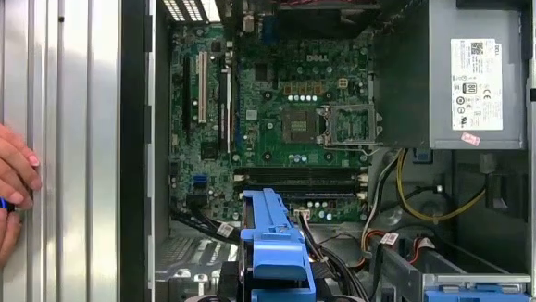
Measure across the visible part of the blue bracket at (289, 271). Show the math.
Physical size ≈ 1.9 cm
Endpoints: (253, 275), (310, 270)
Size in the image = √((310 − 253)² + (275 − 270)²) = 57 px
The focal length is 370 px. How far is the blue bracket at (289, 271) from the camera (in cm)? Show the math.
Depth = focal length × physical size ÷ size in the image = 370 × 1.9 ÷ 57 = 12.3 cm
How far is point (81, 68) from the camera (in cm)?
48.0
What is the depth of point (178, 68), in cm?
45.6
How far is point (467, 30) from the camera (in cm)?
31.1
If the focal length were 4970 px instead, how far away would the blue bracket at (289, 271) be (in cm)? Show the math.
Depth = focal length × physical size ÷ size in the image = 4970 × 1.9 ÷ 57 = 165.7 cm
